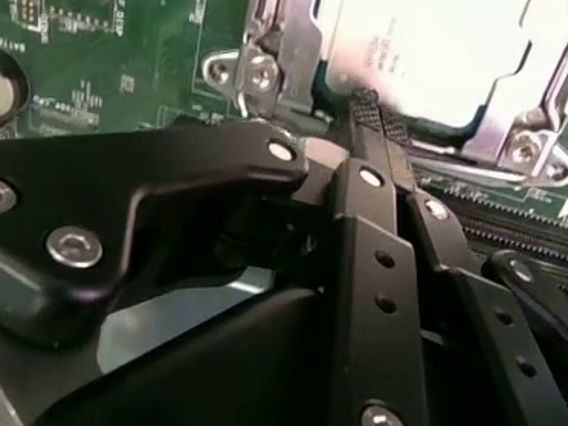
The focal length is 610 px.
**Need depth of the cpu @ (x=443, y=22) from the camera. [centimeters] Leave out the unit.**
13.5

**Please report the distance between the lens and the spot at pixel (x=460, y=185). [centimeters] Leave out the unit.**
16.5

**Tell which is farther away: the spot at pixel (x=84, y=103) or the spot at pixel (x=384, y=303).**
spot at pixel (x=84, y=103)

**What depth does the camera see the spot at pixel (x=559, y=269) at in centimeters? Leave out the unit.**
17.0

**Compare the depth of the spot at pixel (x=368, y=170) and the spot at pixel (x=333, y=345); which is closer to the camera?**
spot at pixel (x=333, y=345)

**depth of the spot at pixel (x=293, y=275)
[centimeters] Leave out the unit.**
10.9

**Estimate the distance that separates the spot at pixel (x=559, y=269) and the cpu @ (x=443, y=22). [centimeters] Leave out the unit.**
8.1

